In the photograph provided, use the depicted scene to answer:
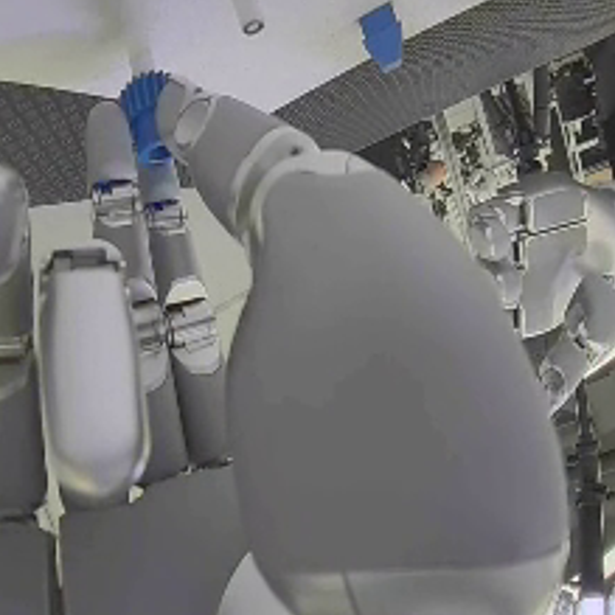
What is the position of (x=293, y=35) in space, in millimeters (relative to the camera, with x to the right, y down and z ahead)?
(-4, -101, 158)

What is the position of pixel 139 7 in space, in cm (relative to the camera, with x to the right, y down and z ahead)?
(-5.2, -7.6, 9.6)

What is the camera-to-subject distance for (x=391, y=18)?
0.532ft

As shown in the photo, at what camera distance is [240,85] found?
0.598 ft

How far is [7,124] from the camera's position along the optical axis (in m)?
0.122

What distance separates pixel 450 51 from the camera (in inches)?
11.23

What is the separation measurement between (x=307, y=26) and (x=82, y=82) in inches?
4.04

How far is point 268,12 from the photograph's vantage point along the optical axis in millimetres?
133

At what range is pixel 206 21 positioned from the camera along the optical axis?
0.120 meters

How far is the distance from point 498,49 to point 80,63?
14.87 inches

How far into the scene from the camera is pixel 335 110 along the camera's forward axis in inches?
12.65

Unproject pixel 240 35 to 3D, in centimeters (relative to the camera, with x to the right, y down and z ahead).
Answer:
(-2.6, -9.0, 13.9)

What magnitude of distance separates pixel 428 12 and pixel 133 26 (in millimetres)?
166

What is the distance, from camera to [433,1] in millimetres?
176

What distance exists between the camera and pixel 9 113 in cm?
11.7
